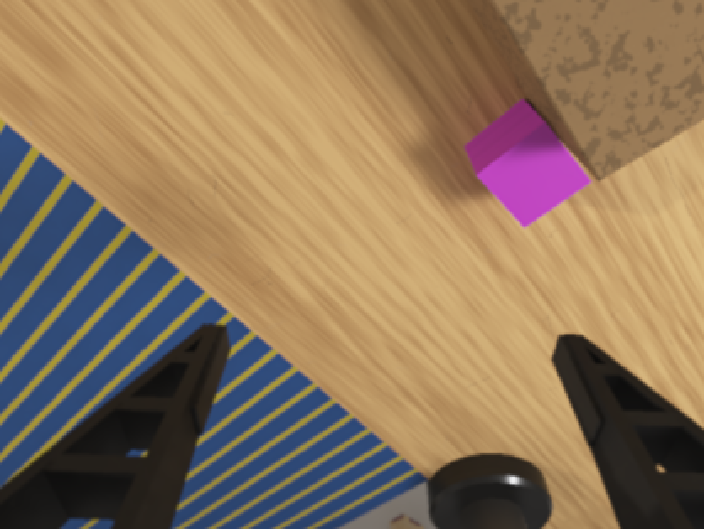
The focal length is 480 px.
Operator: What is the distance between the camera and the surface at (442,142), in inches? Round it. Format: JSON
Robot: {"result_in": 9}
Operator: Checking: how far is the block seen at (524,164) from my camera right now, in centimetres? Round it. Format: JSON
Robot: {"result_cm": 20}
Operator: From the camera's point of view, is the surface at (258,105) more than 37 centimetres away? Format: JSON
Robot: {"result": false}
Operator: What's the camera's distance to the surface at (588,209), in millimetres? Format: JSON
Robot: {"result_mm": 243}
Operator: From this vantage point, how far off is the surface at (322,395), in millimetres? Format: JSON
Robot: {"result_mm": 332}
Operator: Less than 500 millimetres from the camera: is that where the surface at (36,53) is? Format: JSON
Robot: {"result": true}
